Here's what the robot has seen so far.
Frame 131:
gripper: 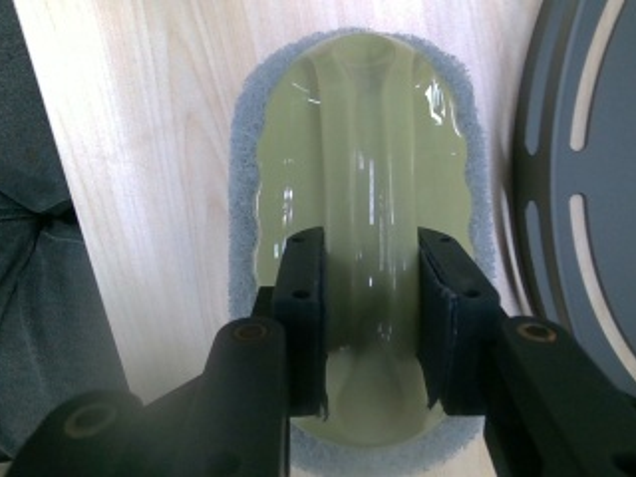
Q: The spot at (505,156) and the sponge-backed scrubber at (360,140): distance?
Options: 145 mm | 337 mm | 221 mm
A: 145 mm
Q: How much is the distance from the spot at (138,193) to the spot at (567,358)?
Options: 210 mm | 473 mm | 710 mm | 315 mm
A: 210 mm
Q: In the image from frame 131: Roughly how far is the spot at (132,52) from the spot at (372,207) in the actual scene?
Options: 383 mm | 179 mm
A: 179 mm
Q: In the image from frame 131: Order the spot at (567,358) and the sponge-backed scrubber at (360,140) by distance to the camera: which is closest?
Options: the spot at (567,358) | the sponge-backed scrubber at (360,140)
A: the spot at (567,358)
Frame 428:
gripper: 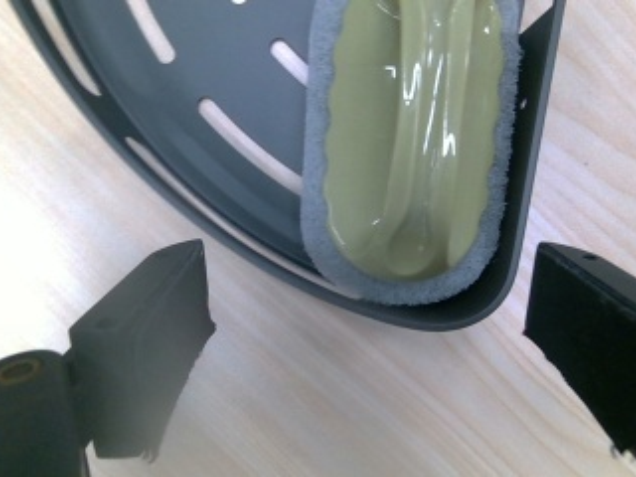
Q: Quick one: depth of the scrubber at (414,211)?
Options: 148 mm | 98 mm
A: 148 mm
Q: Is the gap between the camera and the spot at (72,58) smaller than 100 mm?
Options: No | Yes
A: No
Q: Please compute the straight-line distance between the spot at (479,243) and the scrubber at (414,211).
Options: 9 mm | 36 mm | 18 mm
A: 36 mm
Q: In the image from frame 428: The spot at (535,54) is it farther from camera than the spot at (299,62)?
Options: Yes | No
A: No
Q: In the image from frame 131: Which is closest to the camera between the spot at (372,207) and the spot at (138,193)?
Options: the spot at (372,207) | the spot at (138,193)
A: the spot at (372,207)
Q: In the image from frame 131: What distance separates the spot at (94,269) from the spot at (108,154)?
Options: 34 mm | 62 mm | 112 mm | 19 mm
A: 62 mm
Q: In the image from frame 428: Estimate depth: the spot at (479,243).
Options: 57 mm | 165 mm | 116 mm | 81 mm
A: 165 mm
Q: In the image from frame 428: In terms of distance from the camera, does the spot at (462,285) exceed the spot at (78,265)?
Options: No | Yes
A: No
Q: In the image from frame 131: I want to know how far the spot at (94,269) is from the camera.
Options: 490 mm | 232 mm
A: 232 mm
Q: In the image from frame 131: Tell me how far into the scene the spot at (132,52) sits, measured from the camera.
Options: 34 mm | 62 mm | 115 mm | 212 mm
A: 212 mm
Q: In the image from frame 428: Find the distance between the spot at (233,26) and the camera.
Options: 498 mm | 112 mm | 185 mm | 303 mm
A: 185 mm
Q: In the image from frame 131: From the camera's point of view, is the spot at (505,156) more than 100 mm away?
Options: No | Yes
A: Yes
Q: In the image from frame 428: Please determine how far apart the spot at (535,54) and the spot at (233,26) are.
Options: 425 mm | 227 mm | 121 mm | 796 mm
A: 121 mm
